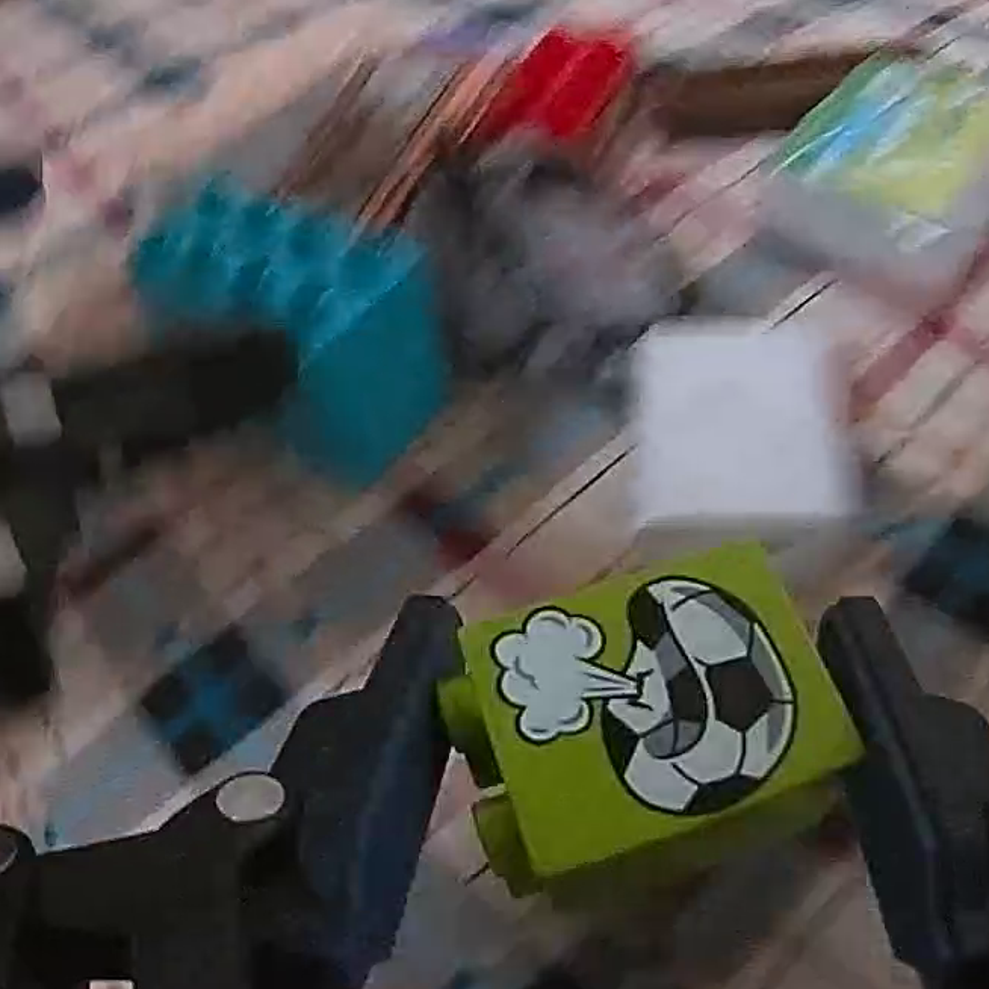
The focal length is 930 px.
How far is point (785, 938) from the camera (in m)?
0.116
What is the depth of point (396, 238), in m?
0.200
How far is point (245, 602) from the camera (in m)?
0.158
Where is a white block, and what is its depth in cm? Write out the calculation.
Position in the image: (738, 406)
Opposite edges: (635, 434), (847, 434)
Size in the image = 847 - 635 = 212 px
Actual size ≈ 3.7 cm
Depth = focal length * actual size / size in the image = 930 * 3.7 / 212 = 16.2 cm
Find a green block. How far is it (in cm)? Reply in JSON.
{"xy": [654, 720], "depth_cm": 9.4}
